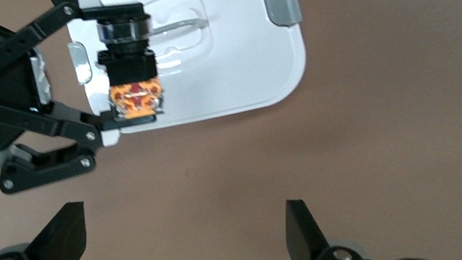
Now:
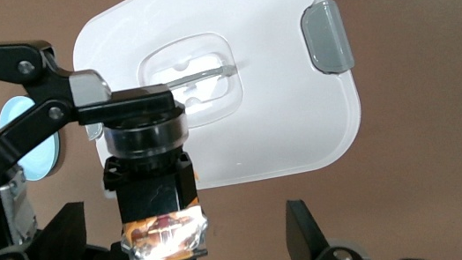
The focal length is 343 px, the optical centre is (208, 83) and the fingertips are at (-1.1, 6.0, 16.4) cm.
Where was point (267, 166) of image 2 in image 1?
[227, 102]
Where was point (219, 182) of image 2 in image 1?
[187, 117]
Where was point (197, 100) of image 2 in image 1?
[175, 49]
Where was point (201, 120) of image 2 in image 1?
[177, 65]
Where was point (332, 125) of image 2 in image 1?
[282, 68]
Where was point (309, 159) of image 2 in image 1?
[260, 96]
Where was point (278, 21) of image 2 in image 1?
out of view
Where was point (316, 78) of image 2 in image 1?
[271, 30]
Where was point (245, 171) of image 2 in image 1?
[209, 107]
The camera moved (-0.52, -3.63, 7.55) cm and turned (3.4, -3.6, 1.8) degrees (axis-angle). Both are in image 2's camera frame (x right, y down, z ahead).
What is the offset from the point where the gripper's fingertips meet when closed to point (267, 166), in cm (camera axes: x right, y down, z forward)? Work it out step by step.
Same point in image 1: (227, 102)
Lens distortion: small
Corrected for the turn = (227, 102) rotated by (-3.4, 3.6, -1.8) degrees = (250, 122)
Disparity in y = 122 − 166 = -44 px
Pixels from centre = 122 − 83 = 39 px
Depth = (focal length × move down − pixels from centre × move ahead) / disparity = (343 × (-3.63) − 39 × 7.55) / (-44) = (-1245.09 − 294.45) / (-44) = -1539.54 / (-44) = 35.0 cm
Right of the camera = (x − centre x) × depth / focal length = (267 − 208) × 35.0 / 343 = 6.0 cm
Down from the camera = (y − centre y) × depth / focal length = (166 − 83) × 35.0 / 343 = 8.5 cm
From the fingertips = (right, down, depth) − fingertips = (6.0, 8.5, 35.0) − (-1.1, 6.0, 16.4) = (7.1, 2.5, 18.6) cm
Between the fingers? no
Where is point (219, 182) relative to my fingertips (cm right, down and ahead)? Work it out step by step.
Same point in image 1: (187, 117)
Lens distortion: small
Corrected for the turn = (187, 117) rotated by (-3.4, 3.6, -1.8) degrees = (210, 138)
Disparity in y = 138 − 182 = -44 px
Pixels from centre = 138 − 83 = 55 px
Depth = (focal length × move down − pixels from centre × move ahead) / disparity = (343 × (-3.63) − 55 × 7.55) / (-44) = (-1245.09 − 415.25) / (-44) = -1660.34 / (-44) = 37.7 cm
Right of the camera = (x − centre x) × depth / focal length = (219 − 208) × 37.7 / 343 = 1.2 cm
Down from the camera = (y − centre y) × depth / focal length = (182 − 83) × 37.7 / 343 = 10.9 cm
From the fingertips = (right, down, depth) − fingertips = (1.2, 10.9, 37.7) − (-1.1, 6.0, 16.4) = (2.3, 4.9, 21.3) cm
Between the fingers? no
